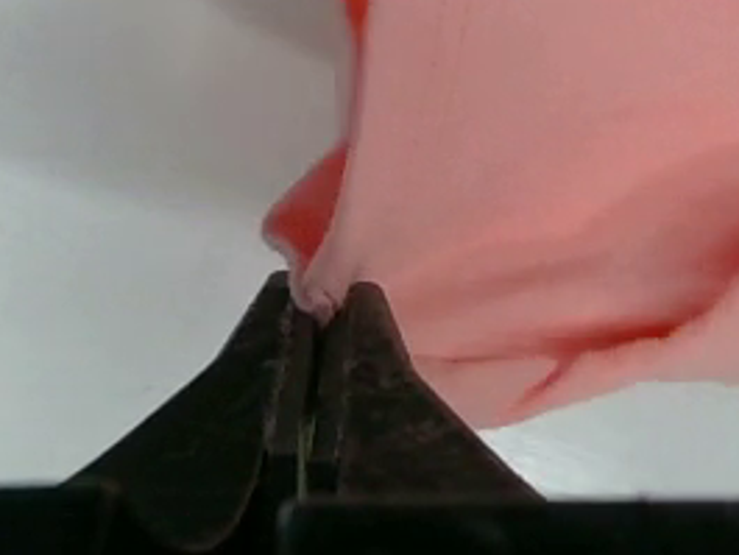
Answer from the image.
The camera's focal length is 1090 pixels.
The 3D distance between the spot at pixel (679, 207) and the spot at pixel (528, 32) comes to 6.2 cm.
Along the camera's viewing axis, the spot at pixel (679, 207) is 28.2 cm out.
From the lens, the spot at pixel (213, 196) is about 28.1 cm away.
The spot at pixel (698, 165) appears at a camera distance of 28.1 cm.
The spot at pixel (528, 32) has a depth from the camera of 26.1 cm.
